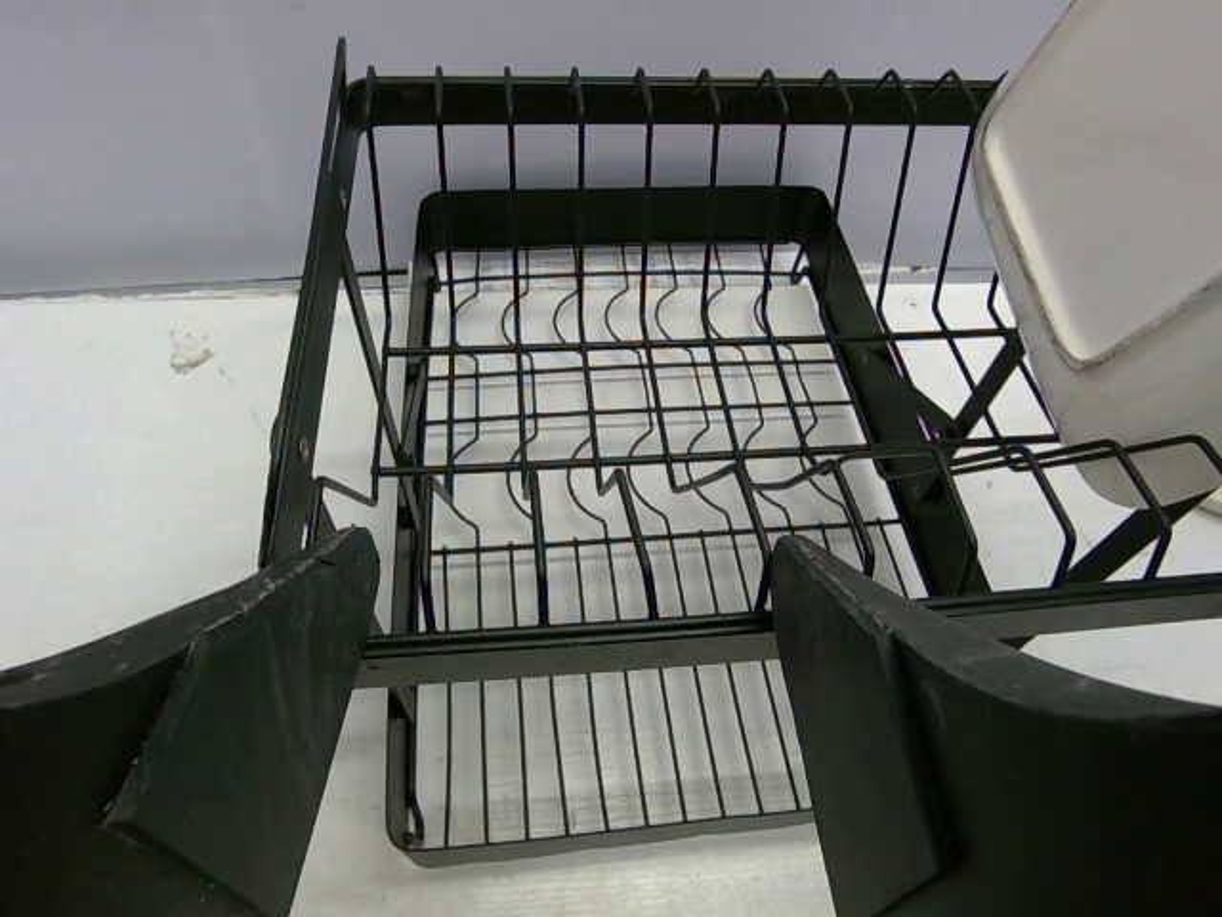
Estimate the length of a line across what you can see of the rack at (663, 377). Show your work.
True size ~ 22.0 cm
Edge pixels: (274, 449), (1150, 490)
Size in the image = sqrt((1150 - 274)**2 + (490 - 449)**2) = 877 px
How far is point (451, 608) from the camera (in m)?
0.397
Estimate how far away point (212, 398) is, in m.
0.463
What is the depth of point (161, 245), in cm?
50.8
